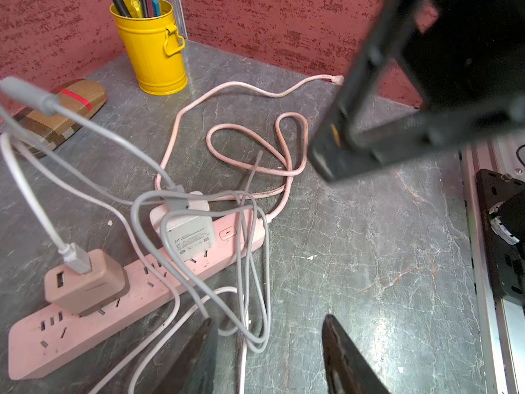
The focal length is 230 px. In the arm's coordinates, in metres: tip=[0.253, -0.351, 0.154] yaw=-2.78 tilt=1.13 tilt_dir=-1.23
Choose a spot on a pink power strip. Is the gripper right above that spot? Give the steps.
Pink power strip: pixel (54, 333)
Where the gripper would land: (260, 359)
Gap right in the image ≈ -0.173 m
Gap up in the image ≈ 0.013 m
Image right, in the arm's axes = (cos(yaw), sin(yaw)) = (cos(-2.78), sin(-2.78)) = (-0.935, -0.354)
Image up, in the arm's axes = (-sin(yaw), cos(yaw)) = (0.354, -0.935)
Move = gap right × image right + gap up × image up = -0.173 × (-0.935, -0.354) + 0.013 × (0.354, -0.935) = (0.166, 0.049) m
New position = tip + move = (0.253, -0.351) + (0.166, 0.049) = (0.419, -0.302) m
Distance to move = √(0.166² + 0.049²) = 0.173 m
Lined up (within 0.02 m)? 0.173 ≥ 0.02, so no
